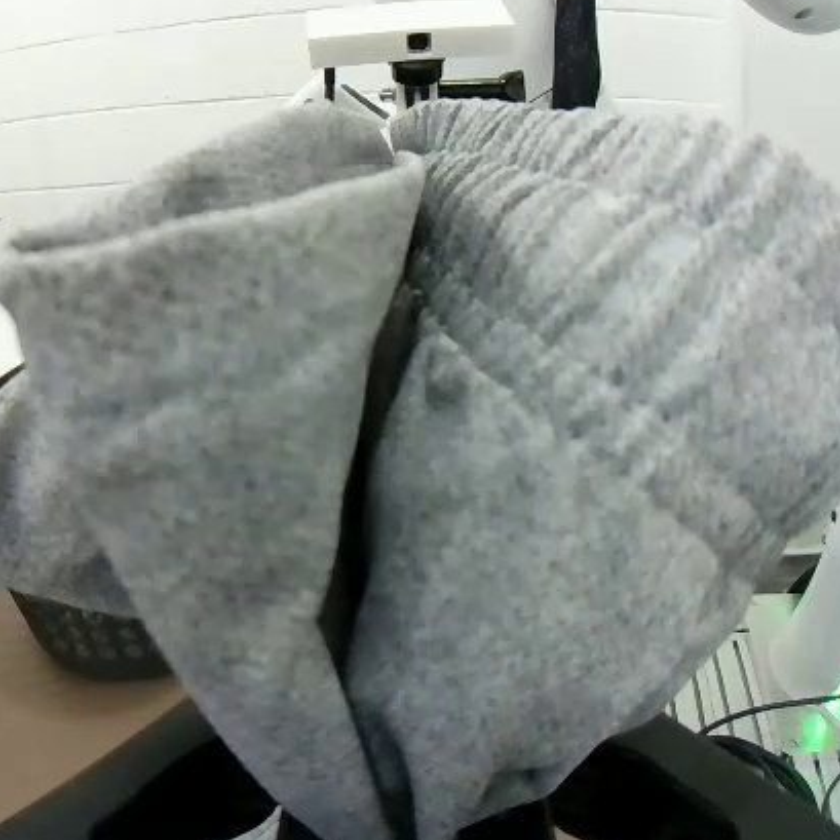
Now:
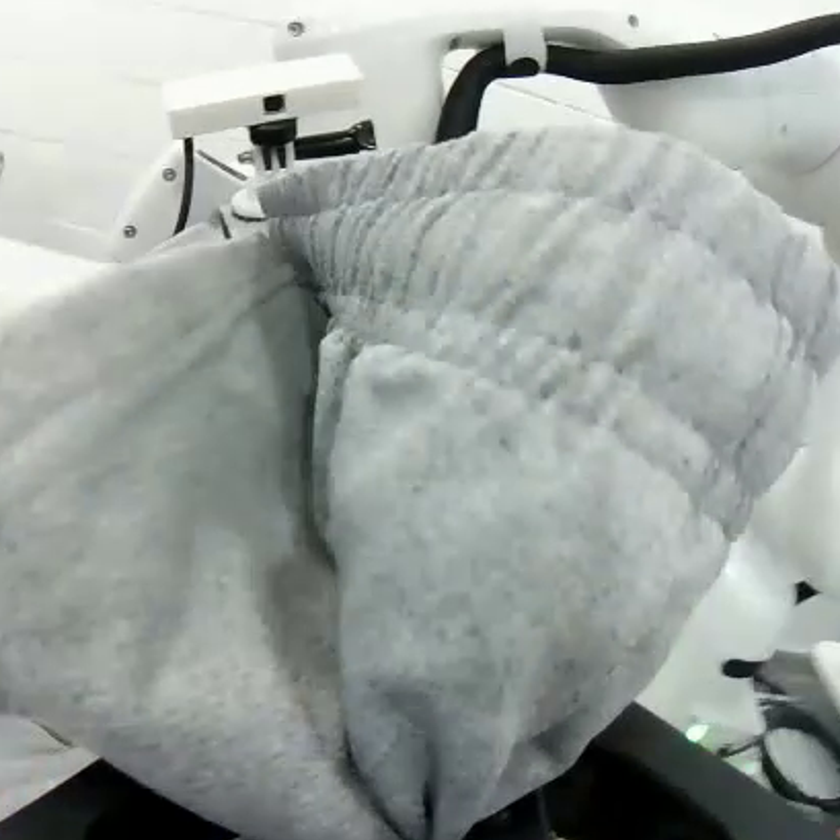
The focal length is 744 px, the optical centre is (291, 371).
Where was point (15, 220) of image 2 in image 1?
hidden
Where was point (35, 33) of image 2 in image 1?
[74, 87]
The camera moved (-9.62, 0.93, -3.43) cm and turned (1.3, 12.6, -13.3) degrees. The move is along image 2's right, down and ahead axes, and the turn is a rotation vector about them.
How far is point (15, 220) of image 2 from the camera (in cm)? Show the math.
In image 1: hidden, so can't triangulate
Estimated depth ≈ 172.7 cm
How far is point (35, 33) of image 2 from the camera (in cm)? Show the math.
In image 1: (74, 87)
Lens distortion: too large to triangulate
Estimated depth ≈ 156.7 cm
